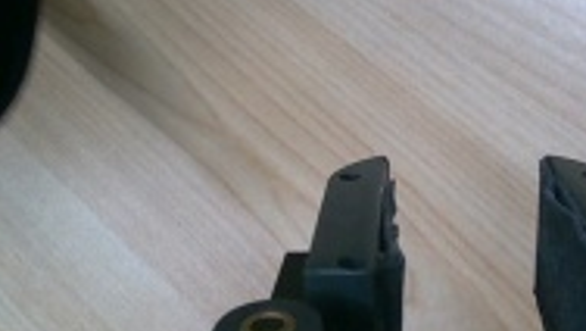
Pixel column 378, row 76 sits 170 mm from the camera.
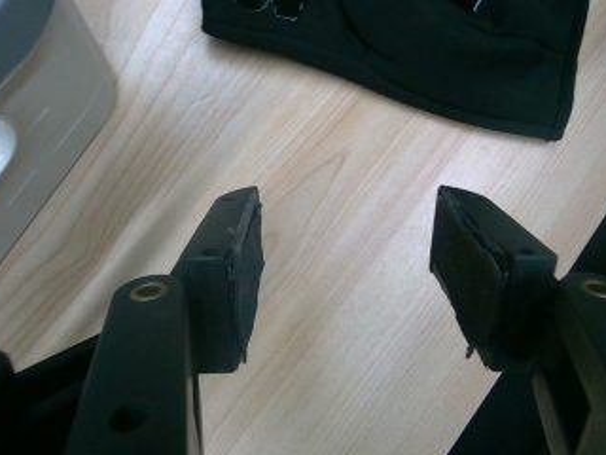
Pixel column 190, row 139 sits 185 mm from the camera.
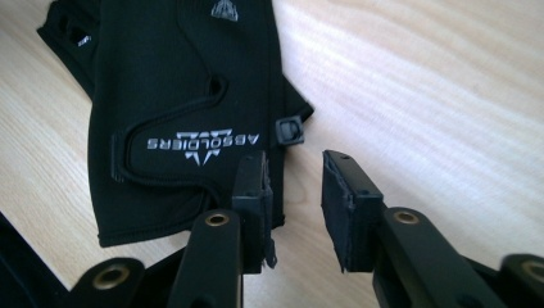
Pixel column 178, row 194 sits 102 mm from the camera.
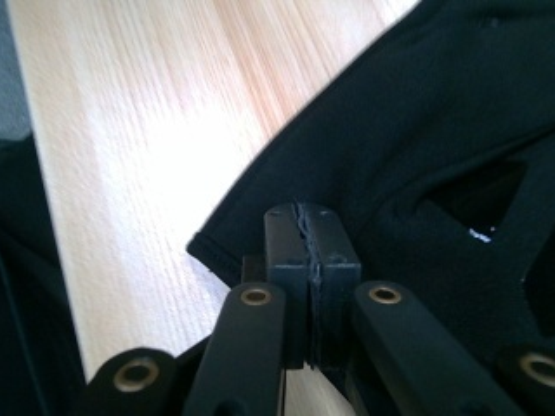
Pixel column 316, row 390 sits 111 mm from the camera.
